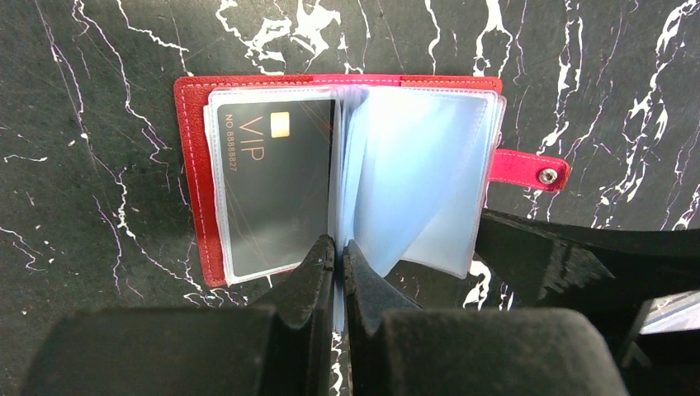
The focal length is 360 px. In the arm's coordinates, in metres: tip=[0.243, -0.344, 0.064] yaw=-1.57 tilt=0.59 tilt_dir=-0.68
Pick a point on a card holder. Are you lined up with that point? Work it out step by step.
Card holder: pixel (516, 167)
Spot straight below the gripper: (307, 203)
Offset right in the picture ≈ 0.119 m
Offset up in the picture ≈ 0.012 m
Picture right, in the arm's axes = (cos(yaw), sin(yaw)) = (cos(-1.57), sin(-1.57)) = (0.001, -1.000)
Picture up, in the arm's axes = (-sin(yaw), cos(yaw)) = (1.000, 0.001)
Move = offset right * picture right + offset up * picture up = 0.119 * (0.001, -1.000) + 0.012 * (1.000, 0.001) = (0.012, -0.119) m
Goal = tip + move = (0.243, -0.344) + (0.012, -0.119) = (0.255, -0.463) m
Length of the move = sqrt(0.012^2 + (-0.119)^2) = 0.120 m
Lined up (within 0.02 m)? 0.120 >= 0.02, so no
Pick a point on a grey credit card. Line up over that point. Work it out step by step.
Grey credit card: pixel (276, 134)
Spot straight below the gripper: (307, 203)
Offset right in the picture ≈ -0.013 m
Offset up in the picture ≈ 0.038 m
Picture right, in the arm's axes = (cos(yaw), sin(yaw)) = (cos(-1.57), sin(-1.57)) = (0.001, -1.000)
Picture up, in the arm's axes = (-sin(yaw), cos(yaw)) = (1.000, 0.001)
Move = offset right * picture right + offset up * picture up = -0.013 * (0.001, -1.000) + 0.038 * (1.000, 0.001) = (0.038, 0.013) m
Goal = tip + move = (0.243, -0.344) + (0.038, 0.013) = (0.281, -0.331) m
Length of the move = sqrt(0.038^2 + 0.013^2) = 0.040 m
Already lined up (within 0.02 m)? 0.040 >= 0.02, so no
